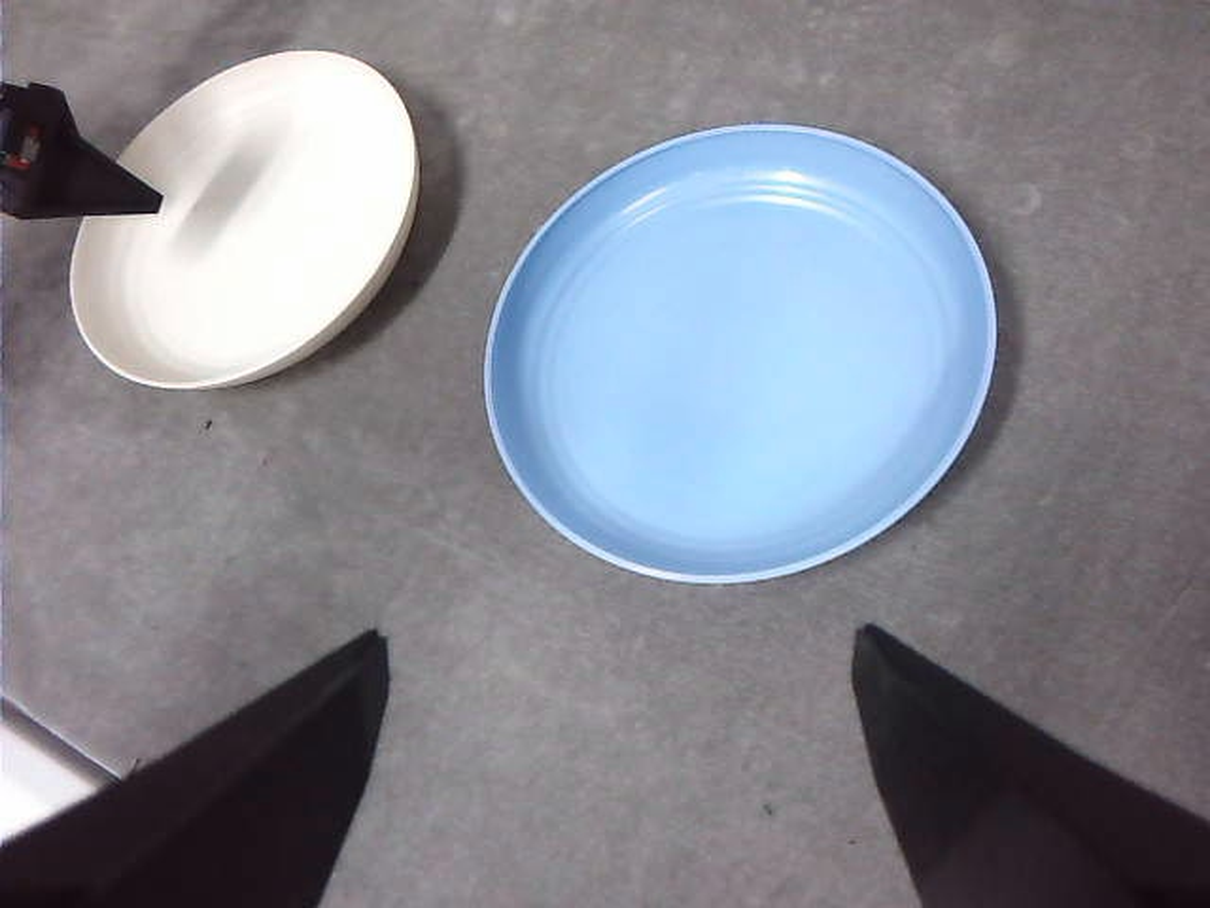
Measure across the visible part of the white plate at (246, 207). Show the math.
Physical size ≈ 19.6 cm
Edges: (107, 365), (389, 83)
Apparent size = √((389 − 107)² + (365 − 83)²) = 399 px
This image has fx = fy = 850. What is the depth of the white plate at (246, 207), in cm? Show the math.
Depth = focal length × physical size ÷ apparent size = 850 × 19.6 ÷ 399 = 41.8 cm
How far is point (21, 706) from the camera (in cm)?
39.2
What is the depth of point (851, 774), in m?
0.292
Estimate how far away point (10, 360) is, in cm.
48.0
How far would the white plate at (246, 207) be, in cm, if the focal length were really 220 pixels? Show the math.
Depth = focal length × physical size ÷ apparent size = 220 × 19.6 ÷ 399 = 10.8 cm
